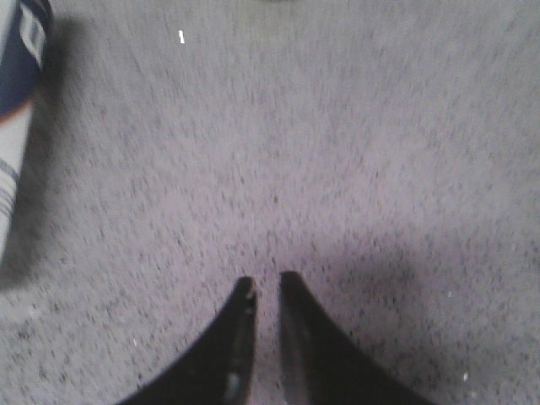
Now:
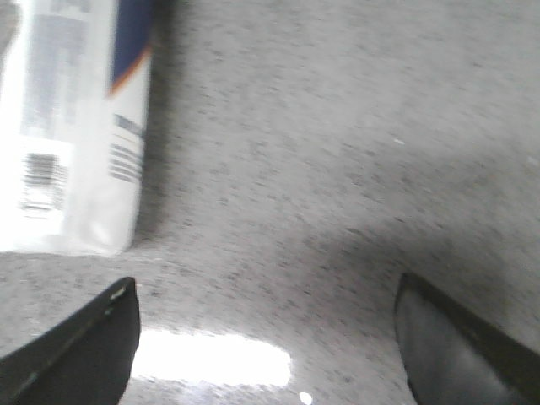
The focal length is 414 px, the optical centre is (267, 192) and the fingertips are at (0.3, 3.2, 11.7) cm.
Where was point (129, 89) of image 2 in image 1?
[6, 133]
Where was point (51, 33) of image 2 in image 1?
out of view
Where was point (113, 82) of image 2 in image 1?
out of view
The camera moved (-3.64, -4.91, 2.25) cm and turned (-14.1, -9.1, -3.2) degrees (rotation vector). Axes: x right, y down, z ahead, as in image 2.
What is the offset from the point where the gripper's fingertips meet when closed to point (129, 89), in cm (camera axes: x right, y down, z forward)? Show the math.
Match in image 1: (6, 133)
Lens distortion: small
Corrected for the turn = (6, 133) rotated by (14.1, 9.1, 3.2) degrees = (82, 20)
Disparity in y = 20 - 89 = -69 px
Pixels from centre = 20 - 192 = -172 px
Depth = (focal length * move down - pixels from centre * move ahead) / disparity = (414 * (-4.91) - (-172) * 2.25) / (-69) = (-2032.74 - (-387)) / (-69) = -1645.74 / (-69) = 23.9 cm
Right of the camera = (x - centre x) * depth / focal length = (129 - 267) * 23.9 / 414 = -8.0 cm
Down from the camera = (y - centre y) * depth / focal length = (89 - 192) * 23.9 / 414 = -5.9 cm
From the fingertips = (right, down, depth) - fingertips = (-8.0, -5.9, 23.9) - (0.3, 3.2, 11.7) = (-8.3, -9.1, 12.2) cm
Would the fingertips close on that exact spot? no
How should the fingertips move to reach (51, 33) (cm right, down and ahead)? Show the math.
Match in image 1: out of view, so can't triangulate
Depth by eye: about 21.5 cm
Right of the camera: about -11.0 cm
Down from the camera: about -8.2 cm
From the fingertips = (right, down, depth) - fingertips = (-11.0, -8.2, 21.5) - (0.3, 3.2, 11.7) = (-11.3, -11.4, 9.8) cm
Would the fingertips close on that exact spot? no
